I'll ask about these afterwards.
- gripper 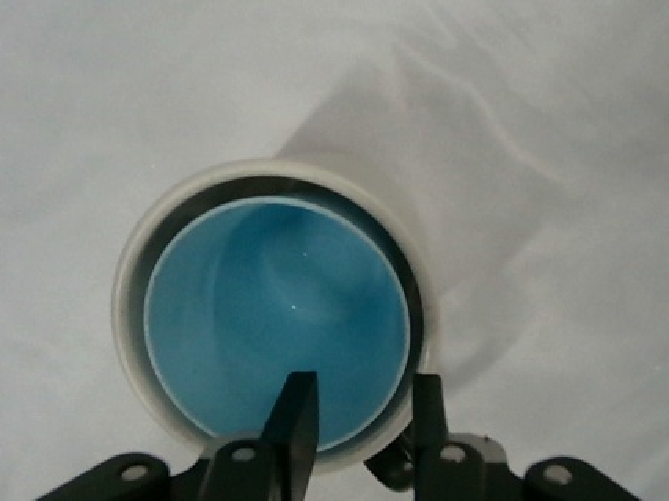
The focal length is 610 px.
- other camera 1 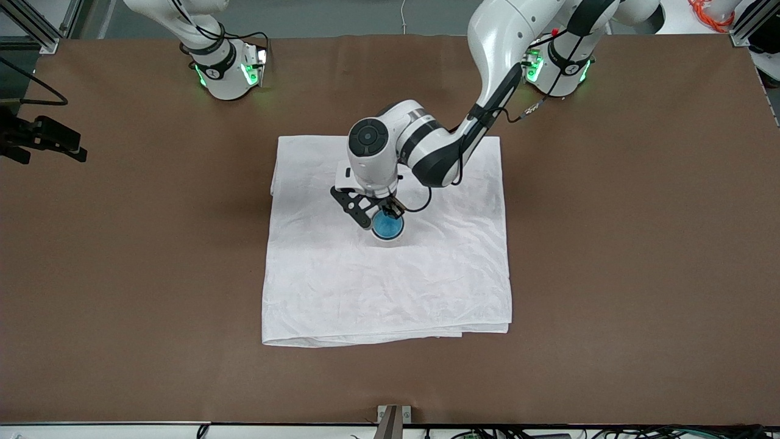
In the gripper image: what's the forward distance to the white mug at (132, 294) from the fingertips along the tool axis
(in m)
approximately 0.012 m
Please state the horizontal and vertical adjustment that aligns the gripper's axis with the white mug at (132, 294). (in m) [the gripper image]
left: 0.066 m, up: 0.036 m
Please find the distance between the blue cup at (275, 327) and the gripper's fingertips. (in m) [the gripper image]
approximately 0.073 m
